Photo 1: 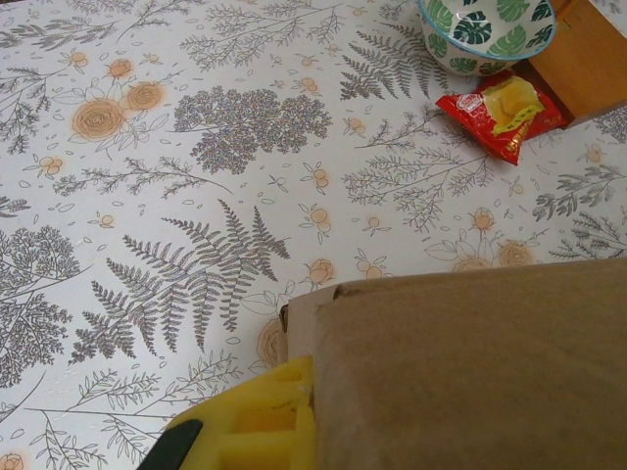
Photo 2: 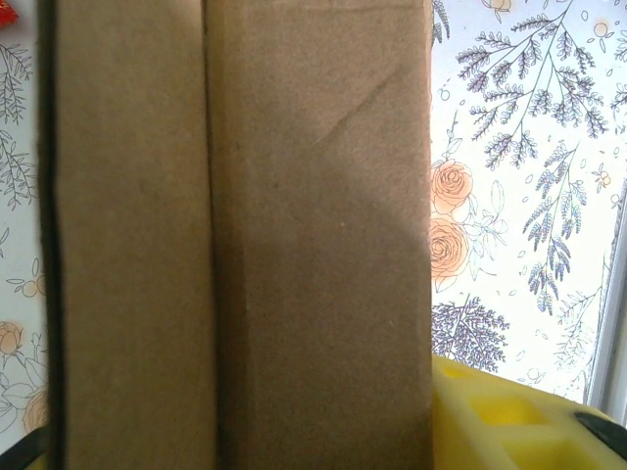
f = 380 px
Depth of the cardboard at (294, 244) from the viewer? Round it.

~6 cm.

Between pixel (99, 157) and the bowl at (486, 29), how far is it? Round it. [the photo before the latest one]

~38 cm.

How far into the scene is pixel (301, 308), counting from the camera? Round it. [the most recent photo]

~6 cm.

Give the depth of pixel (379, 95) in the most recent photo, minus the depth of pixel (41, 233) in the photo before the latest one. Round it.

-20 cm.

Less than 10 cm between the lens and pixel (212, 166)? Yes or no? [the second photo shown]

Yes.

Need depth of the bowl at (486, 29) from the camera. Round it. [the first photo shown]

~37 cm.

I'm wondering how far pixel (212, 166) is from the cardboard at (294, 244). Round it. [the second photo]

~2 cm.

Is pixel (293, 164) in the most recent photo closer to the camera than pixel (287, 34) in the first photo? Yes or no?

Yes.

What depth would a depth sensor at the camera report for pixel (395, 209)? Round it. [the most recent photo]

~7 cm.

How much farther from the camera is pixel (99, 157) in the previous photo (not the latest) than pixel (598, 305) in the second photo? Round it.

6 cm.

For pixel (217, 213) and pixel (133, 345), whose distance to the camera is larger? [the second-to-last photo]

Pixel (217, 213).

